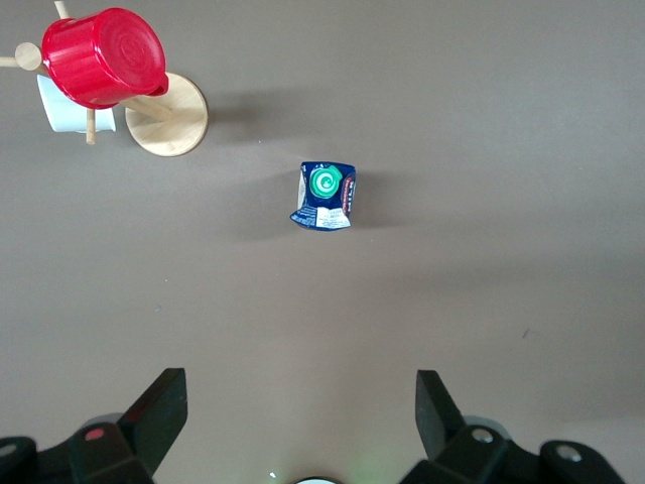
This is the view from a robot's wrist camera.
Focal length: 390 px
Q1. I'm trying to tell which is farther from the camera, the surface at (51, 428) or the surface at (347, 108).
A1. surface at (51, 428)

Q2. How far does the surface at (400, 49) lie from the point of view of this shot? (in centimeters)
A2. 58.8

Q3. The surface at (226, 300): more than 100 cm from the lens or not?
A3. nope

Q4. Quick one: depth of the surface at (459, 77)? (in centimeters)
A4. 59.4

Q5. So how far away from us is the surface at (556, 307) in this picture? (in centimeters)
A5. 65.5

